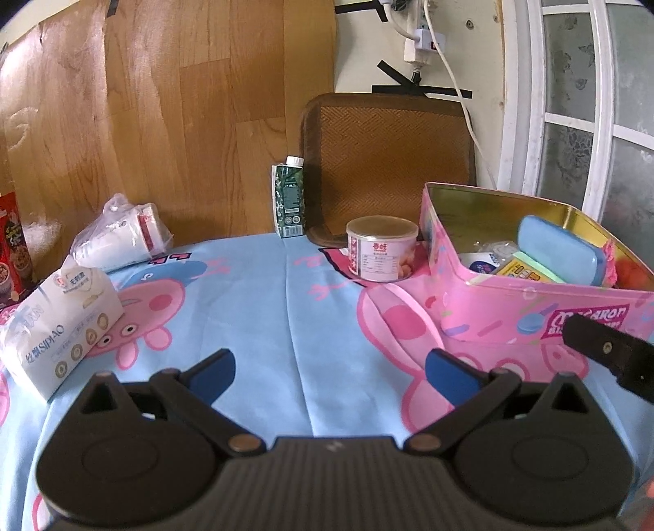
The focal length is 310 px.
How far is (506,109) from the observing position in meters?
0.532

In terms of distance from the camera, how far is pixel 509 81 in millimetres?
490

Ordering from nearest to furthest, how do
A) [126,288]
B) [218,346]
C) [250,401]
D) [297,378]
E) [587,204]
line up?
[250,401]
[297,378]
[218,346]
[126,288]
[587,204]

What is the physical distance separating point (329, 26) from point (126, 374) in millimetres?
561

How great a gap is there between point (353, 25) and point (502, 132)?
1.341 ft

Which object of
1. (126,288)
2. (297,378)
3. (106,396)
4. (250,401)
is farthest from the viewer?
(126,288)

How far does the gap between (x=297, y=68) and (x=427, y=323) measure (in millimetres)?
444

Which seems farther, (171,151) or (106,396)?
(171,151)

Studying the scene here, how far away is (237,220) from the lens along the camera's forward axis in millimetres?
531

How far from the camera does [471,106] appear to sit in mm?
527

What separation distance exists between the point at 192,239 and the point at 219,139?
0.626ft

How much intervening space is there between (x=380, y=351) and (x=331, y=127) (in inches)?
15.68

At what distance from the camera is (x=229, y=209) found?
519mm

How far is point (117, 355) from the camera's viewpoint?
9.21 inches

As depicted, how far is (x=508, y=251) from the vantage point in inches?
13.35

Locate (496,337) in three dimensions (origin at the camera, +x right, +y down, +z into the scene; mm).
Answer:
(146, 51, 243)

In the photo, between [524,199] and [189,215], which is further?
[189,215]

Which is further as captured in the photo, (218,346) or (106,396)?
(218,346)

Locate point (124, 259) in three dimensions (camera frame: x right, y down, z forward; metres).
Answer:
(-0.318, -0.032, 0.381)

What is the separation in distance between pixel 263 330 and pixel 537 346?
0.852 feet

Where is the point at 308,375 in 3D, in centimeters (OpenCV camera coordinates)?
(-2.0, 7.2, 22.5)

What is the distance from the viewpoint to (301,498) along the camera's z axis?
0.043 meters

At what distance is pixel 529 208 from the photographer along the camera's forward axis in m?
0.451
